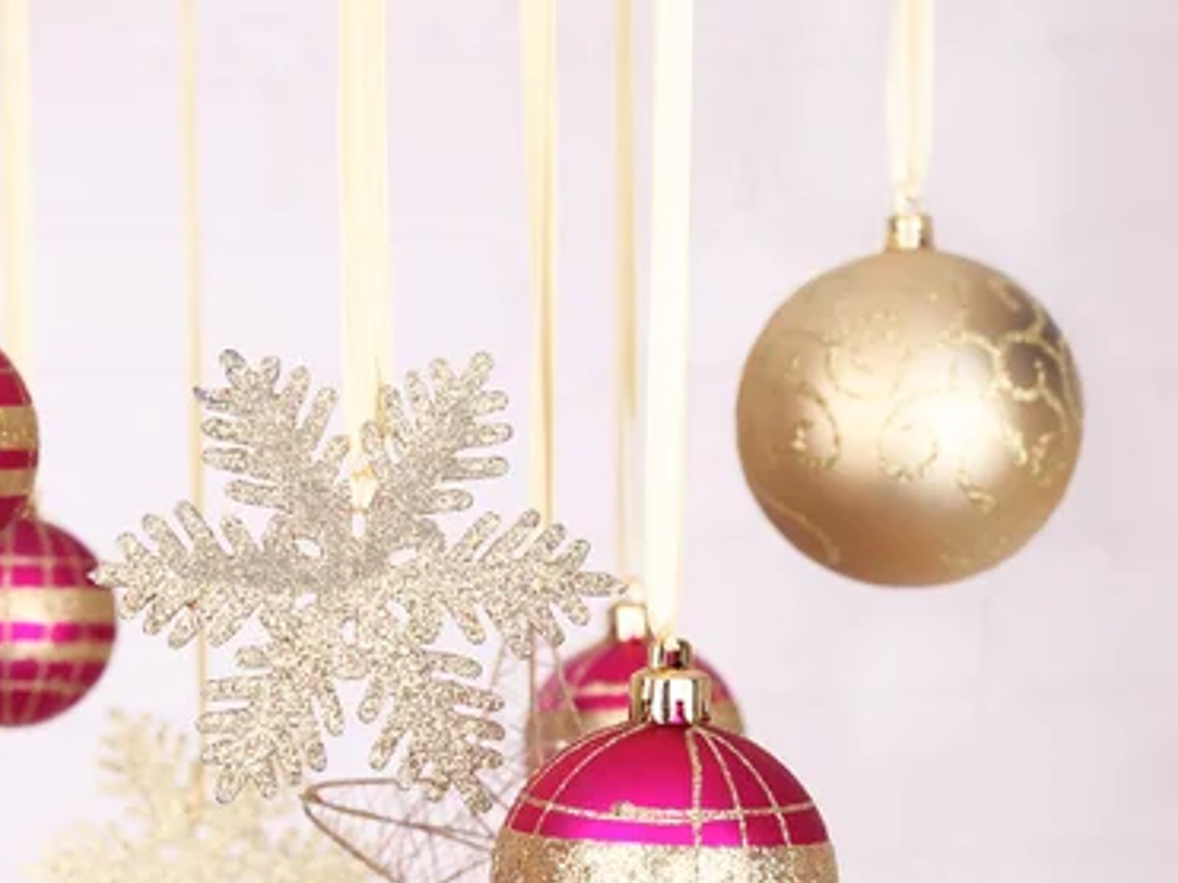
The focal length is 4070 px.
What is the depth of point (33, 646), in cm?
93.4
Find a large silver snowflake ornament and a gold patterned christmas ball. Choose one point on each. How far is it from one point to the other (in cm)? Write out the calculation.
Large silver snowflake ornament: pixel (350, 576), depth ≈ 73.7 cm
Gold patterned christmas ball: pixel (909, 414), depth ≈ 85.4 cm
Difference in the image plane ≈ 12.6 cm
Depth difference = 85.4 − 73.7 = 11.7 cm
Total distance = √(difference in the image plane² + depth difference²) = √(12.6² + 11.7²) = 17.2 cm
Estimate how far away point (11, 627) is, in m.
0.93
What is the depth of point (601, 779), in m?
0.71
